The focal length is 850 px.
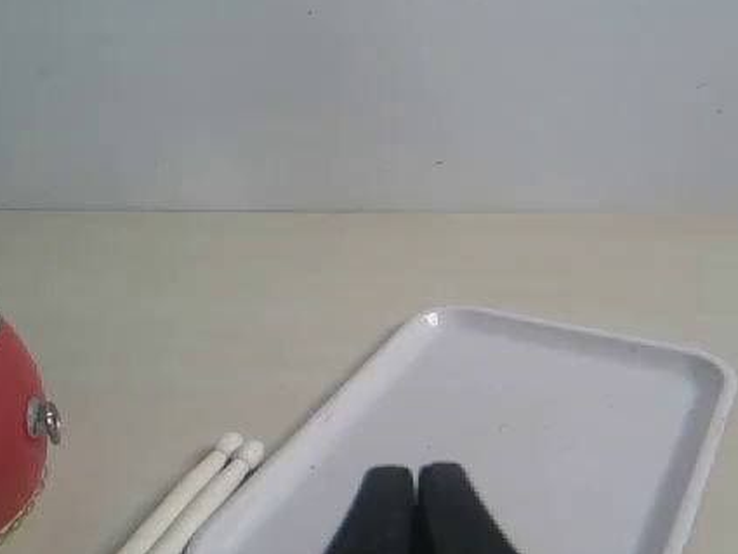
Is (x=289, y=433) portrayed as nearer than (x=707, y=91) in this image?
Yes

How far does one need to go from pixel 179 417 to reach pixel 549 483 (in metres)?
0.205

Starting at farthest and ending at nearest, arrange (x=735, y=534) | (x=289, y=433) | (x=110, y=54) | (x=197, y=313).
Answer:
(x=110, y=54), (x=197, y=313), (x=289, y=433), (x=735, y=534)

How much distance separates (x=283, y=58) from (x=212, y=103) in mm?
71

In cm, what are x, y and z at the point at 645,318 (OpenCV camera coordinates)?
(16.9, 2.6, 51.8)

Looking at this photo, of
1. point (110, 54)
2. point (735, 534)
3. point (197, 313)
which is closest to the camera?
point (735, 534)

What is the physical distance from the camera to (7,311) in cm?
60.7

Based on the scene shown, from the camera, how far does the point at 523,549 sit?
1.204 ft

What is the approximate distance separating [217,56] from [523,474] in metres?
0.398

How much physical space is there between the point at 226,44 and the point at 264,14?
39mm

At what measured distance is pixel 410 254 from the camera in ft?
2.052

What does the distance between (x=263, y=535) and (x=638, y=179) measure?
15.69 inches

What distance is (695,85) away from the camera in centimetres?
58.9

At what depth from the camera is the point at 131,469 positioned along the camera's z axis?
0.442 m

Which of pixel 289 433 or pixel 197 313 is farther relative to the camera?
pixel 197 313

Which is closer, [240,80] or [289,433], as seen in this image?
[289,433]

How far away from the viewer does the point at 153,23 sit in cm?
64.1

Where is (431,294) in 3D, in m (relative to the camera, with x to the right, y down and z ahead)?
(0.042, 0.012, 0.571)

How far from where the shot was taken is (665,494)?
0.387 meters

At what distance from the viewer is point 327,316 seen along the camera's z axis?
557 mm

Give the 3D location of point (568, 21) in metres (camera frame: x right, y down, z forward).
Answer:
(0.135, -0.173, 0.580)

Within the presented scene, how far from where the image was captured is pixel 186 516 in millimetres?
406

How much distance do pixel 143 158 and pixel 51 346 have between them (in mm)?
209
